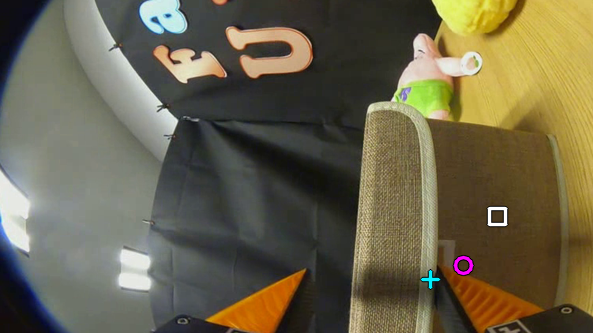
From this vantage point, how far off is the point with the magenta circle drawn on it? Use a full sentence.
From the lens, the point with the magenta circle drawn on it is about 14.0 cm away.

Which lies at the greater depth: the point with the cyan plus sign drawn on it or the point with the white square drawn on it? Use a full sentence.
Between the point with the white square drawn on it and the point with the cyan plus sign drawn on it, the one that lies farther from the camera is the point with the white square drawn on it.

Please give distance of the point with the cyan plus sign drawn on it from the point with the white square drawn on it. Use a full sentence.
From the point with the cyan plus sign drawn on it to the point with the white square drawn on it it is 9.3 cm.

